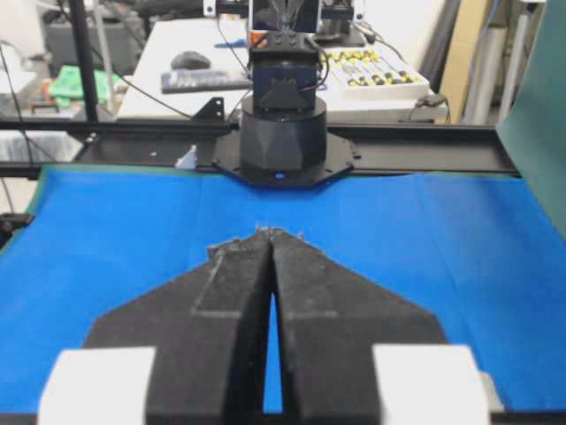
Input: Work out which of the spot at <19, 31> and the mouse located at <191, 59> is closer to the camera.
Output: mouse located at <191, 59>
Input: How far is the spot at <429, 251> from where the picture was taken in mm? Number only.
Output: 666
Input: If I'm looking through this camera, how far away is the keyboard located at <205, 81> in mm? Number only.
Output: 1187
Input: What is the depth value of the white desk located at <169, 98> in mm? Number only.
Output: 1130
